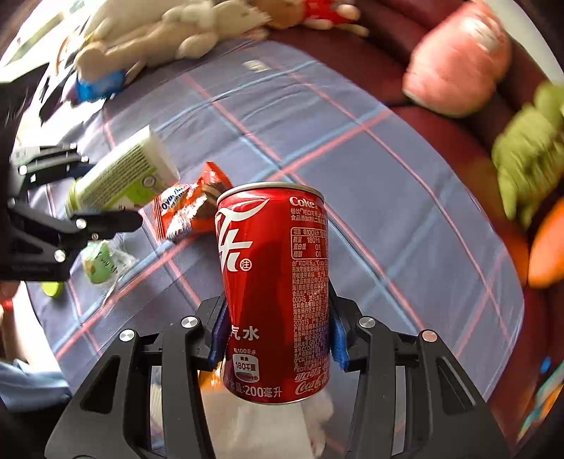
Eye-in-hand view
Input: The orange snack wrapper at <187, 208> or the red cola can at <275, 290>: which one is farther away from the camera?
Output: The orange snack wrapper.
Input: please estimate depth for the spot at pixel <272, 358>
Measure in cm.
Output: 7.0 cm.
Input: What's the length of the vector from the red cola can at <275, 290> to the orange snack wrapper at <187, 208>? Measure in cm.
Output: 12.9 cm.
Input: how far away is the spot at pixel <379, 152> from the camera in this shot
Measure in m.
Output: 0.262 m.
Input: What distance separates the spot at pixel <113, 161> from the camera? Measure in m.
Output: 0.104 m.
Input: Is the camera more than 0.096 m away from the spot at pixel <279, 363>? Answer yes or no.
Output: No.
